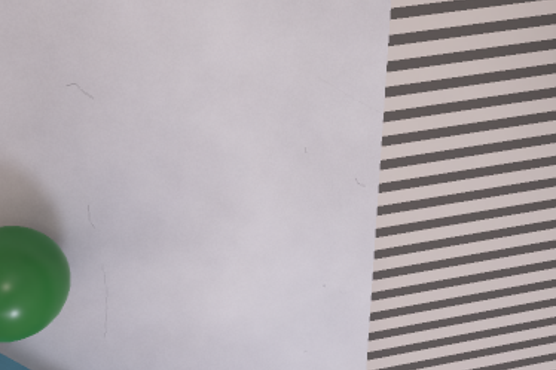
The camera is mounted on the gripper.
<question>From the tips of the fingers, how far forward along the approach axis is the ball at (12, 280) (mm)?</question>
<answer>About 63 mm.</answer>
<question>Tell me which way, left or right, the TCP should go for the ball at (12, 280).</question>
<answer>Left.</answer>
